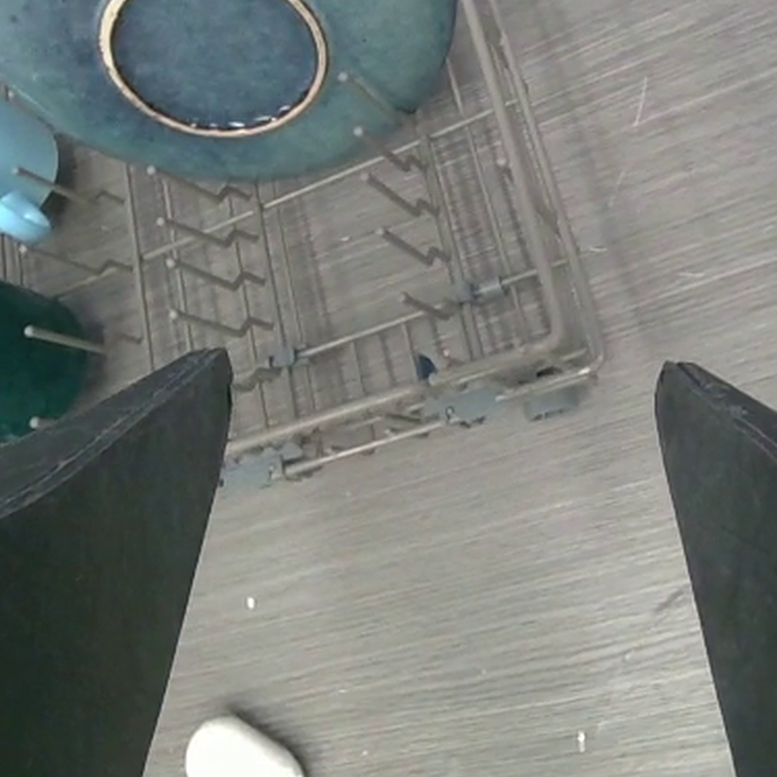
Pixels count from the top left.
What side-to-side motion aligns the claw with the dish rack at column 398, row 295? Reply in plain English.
2.8cm to the left to line up with the dish rack.
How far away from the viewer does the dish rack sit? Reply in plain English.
It's 44.0cm away.
